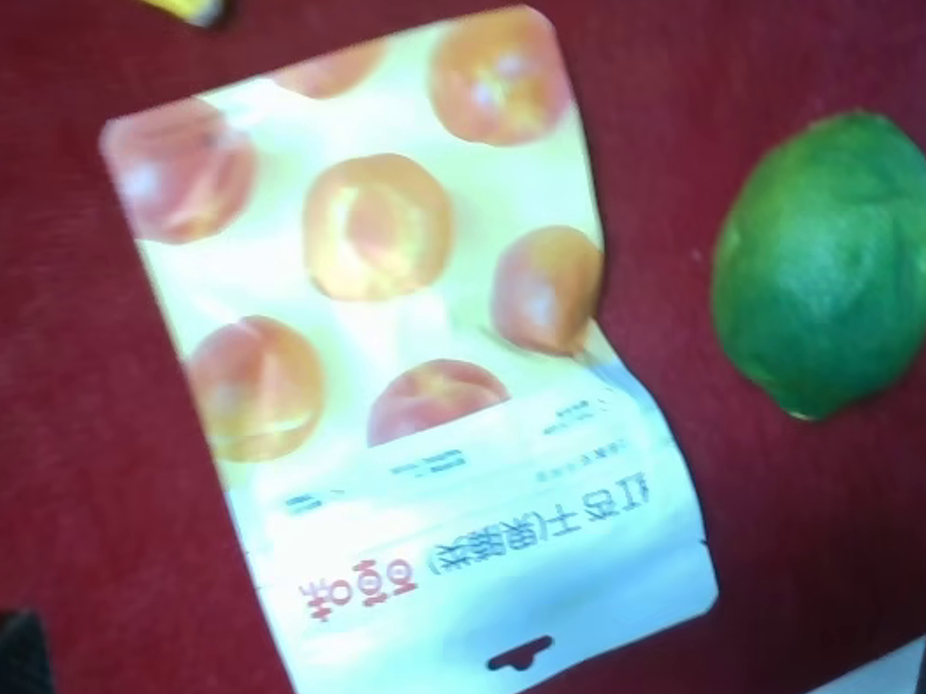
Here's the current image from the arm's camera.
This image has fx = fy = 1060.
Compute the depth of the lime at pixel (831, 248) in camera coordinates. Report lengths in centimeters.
approximately 28.6 cm
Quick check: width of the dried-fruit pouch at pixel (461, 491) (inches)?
approximately 4.8 in
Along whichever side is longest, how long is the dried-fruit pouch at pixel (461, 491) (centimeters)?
approximately 19.9 cm
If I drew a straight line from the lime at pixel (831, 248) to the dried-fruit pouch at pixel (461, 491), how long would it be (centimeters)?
approximately 12.3 cm
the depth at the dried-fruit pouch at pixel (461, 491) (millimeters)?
approximately 316 mm
